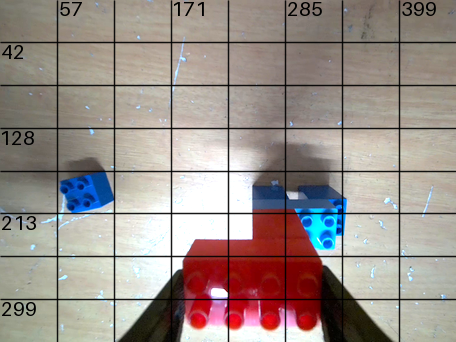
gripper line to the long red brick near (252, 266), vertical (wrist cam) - Up by 1.9 cm.
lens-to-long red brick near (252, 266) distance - 7.9 cm.
